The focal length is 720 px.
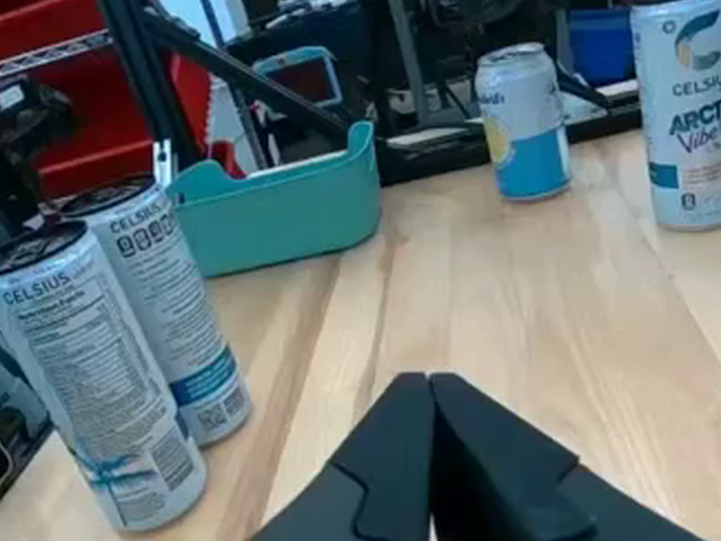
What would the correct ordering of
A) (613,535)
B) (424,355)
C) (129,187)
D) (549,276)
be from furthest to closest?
(549,276)
(424,355)
(129,187)
(613,535)

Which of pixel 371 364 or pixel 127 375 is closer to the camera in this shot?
pixel 127 375

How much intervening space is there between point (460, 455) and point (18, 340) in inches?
11.35

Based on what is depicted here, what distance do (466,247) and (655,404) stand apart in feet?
0.814

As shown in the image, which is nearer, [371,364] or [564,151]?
[371,364]

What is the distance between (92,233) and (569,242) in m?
0.343

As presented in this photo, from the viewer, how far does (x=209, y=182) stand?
2.356ft

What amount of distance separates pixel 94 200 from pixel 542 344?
265mm

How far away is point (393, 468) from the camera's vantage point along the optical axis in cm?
7.3

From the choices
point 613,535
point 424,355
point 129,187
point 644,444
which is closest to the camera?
point 613,535

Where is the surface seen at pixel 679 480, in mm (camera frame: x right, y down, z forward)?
(137, 90, 306)

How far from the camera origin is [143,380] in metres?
0.350

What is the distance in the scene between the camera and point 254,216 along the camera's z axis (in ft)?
2.085

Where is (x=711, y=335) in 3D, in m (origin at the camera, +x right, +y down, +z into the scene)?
(0.190, 0.035, 0.388)

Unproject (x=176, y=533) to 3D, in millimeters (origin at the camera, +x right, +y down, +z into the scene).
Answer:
(-94, 134, 365)

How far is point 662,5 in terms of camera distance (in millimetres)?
435

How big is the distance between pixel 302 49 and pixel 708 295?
266.6 cm

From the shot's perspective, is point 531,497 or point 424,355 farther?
point 424,355

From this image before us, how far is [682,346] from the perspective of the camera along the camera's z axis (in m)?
0.388

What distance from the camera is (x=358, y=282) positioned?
57.5 centimetres

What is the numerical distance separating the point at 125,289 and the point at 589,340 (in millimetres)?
260

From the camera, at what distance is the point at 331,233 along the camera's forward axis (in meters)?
0.637

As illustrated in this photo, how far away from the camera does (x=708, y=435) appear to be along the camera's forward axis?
325 millimetres
